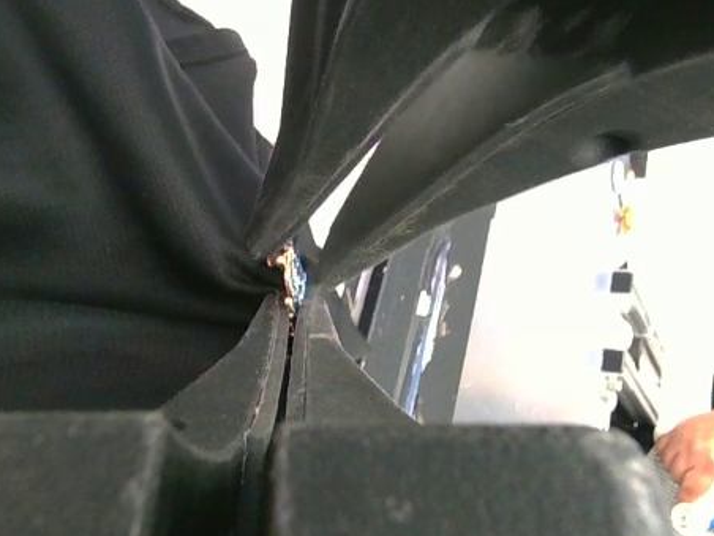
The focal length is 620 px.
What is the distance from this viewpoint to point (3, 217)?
0.172 meters

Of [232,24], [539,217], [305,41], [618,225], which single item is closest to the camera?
[305,41]

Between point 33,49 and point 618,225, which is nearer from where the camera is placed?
point 33,49

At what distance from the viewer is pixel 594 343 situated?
78.6cm

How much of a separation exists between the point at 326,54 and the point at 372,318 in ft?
0.872

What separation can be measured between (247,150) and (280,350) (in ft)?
0.544

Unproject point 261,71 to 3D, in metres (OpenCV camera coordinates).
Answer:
(-0.045, -0.093, 0.287)

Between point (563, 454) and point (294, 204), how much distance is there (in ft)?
0.319

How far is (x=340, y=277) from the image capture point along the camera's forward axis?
0.145m

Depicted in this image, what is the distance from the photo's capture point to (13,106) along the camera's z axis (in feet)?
0.578

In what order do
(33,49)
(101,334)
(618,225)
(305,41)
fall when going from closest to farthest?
(305,41), (33,49), (101,334), (618,225)

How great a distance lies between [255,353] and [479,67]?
6.5cm

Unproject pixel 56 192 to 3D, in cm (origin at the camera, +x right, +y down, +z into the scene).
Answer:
(-9.2, -2.3, 18.2)

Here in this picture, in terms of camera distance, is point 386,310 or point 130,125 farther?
point 386,310

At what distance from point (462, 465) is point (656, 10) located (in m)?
0.071

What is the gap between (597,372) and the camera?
0.799 metres

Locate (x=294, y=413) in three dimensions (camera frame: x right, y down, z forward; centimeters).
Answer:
(-0.8, 1.9, 8.2)

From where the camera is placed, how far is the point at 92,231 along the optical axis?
0.191 meters

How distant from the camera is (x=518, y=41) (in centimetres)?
10.3

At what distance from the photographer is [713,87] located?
77 mm

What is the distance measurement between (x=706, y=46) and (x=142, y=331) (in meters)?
0.186

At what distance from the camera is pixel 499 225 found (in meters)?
0.529

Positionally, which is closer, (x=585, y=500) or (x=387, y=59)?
(x=585, y=500)
